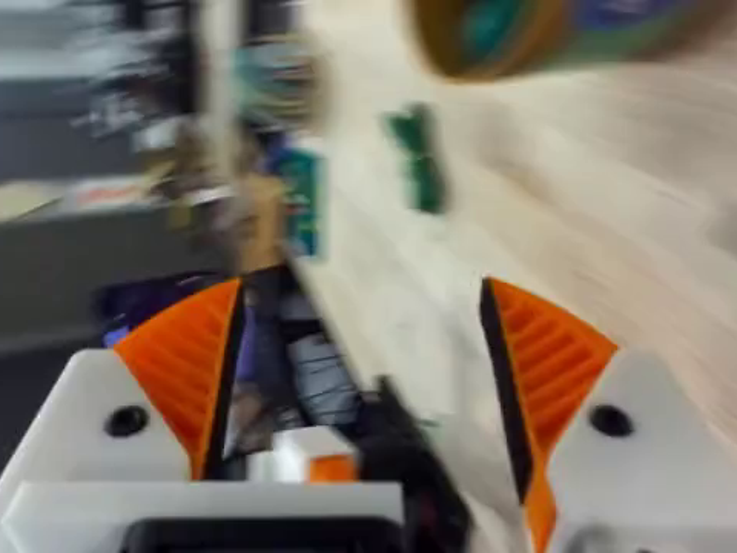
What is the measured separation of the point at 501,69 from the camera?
0.759 ft

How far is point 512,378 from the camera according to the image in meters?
0.17

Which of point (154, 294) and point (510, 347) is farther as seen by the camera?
point (154, 294)

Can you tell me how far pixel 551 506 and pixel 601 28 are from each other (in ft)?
0.59

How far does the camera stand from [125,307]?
224.2 cm

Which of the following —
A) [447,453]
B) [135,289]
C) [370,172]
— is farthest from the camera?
[135,289]

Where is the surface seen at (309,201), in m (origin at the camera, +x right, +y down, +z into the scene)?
(-0.091, -0.115, 0.859)

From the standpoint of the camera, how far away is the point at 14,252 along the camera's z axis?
2.58 metres

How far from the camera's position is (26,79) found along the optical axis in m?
2.64

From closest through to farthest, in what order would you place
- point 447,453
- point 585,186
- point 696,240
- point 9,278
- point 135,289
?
point 696,240 < point 585,186 < point 447,453 < point 135,289 < point 9,278

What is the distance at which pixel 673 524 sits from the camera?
114 mm

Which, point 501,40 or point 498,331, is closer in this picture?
point 498,331

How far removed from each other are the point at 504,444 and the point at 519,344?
0.29m

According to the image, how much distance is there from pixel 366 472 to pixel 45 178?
2.71 metres

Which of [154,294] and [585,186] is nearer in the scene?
[585,186]

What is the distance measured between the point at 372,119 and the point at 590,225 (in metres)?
0.34

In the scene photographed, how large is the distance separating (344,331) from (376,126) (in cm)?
31.1

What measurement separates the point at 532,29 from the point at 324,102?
589mm

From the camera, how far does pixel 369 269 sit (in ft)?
2.22

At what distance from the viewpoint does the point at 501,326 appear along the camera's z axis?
7.19 inches

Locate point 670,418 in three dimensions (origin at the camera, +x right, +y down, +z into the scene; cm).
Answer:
(7.8, 3.7, 14.8)

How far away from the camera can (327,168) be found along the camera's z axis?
78.2 cm

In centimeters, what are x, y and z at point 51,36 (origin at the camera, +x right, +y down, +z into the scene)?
(-153.8, -116.7, 266.0)
